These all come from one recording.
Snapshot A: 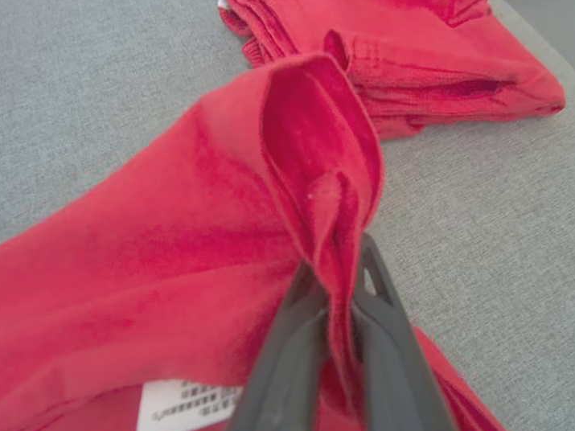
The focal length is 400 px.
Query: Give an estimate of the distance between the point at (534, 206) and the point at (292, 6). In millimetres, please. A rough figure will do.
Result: Roughly 154 mm.
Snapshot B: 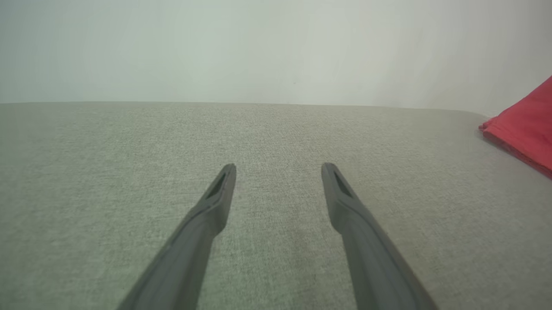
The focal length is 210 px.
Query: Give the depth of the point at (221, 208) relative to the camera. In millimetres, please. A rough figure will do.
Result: Roughly 83 mm.
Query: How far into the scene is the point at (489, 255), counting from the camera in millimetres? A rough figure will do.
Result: Roughly 135 mm.
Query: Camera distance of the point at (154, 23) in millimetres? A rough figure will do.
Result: Roughly 357 mm.
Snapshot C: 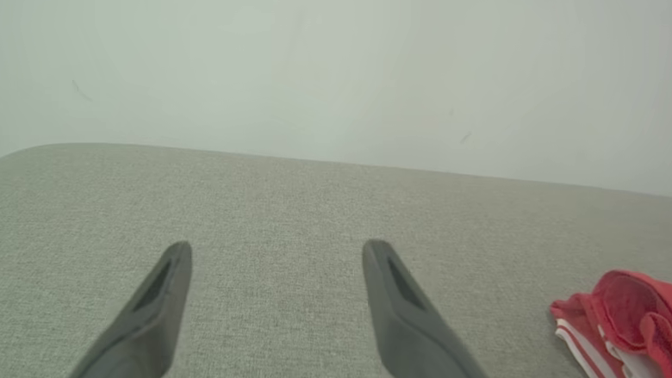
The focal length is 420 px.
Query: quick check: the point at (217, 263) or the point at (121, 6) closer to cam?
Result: The point at (217, 263).
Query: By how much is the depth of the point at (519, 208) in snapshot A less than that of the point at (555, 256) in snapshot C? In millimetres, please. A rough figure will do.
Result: 157 mm.
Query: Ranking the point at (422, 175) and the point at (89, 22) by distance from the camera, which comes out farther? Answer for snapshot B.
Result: The point at (89, 22).
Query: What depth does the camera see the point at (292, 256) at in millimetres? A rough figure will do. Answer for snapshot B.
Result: Roughly 117 mm.
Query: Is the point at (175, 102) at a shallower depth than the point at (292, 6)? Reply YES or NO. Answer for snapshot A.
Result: NO.
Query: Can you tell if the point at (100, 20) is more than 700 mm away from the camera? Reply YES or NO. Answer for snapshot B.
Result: NO.
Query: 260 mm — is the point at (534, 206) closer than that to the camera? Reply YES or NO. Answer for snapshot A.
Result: YES.
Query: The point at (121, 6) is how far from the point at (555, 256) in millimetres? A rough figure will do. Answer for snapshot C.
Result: Roughly 576 mm.
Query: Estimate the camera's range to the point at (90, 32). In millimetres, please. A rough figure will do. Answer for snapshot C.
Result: Roughly 551 mm.
